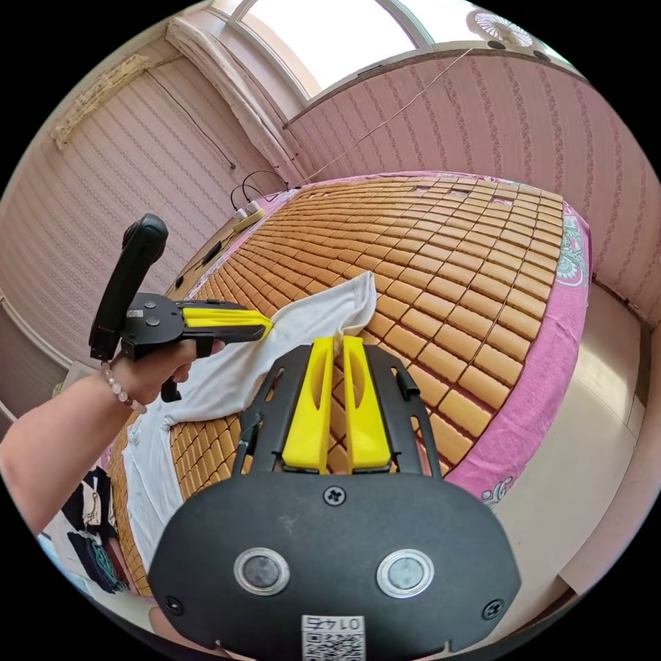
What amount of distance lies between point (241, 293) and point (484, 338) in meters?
0.456

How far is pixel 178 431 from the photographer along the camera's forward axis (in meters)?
0.297

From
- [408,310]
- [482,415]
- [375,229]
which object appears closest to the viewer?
[482,415]

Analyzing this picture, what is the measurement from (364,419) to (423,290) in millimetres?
178

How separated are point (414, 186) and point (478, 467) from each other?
467 millimetres

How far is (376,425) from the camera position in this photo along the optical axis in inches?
2.65

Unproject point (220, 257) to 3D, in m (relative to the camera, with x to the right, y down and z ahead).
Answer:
(-0.490, -0.328, 0.794)

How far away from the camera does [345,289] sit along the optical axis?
26.1 cm

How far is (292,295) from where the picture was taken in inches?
12.54

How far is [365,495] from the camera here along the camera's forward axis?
0.042 m

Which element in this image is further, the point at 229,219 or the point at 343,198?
the point at 229,219

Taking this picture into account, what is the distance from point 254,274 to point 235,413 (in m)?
0.325

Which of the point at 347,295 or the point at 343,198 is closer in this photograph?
the point at 347,295

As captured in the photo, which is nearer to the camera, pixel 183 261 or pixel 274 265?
pixel 274 265

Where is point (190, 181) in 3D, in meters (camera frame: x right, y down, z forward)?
(-1.106, -1.176, 1.111)

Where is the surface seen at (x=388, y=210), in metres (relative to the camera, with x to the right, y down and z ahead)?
(0.105, -0.220, 0.324)

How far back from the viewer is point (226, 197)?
135.2 cm

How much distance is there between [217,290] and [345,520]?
2.096ft

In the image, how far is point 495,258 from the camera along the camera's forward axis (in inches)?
6.86

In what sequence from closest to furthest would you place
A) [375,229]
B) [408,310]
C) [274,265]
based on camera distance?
[408,310] < [375,229] < [274,265]

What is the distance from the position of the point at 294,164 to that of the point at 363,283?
1619 mm

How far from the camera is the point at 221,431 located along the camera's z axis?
242 millimetres

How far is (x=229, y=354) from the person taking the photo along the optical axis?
31.1 centimetres
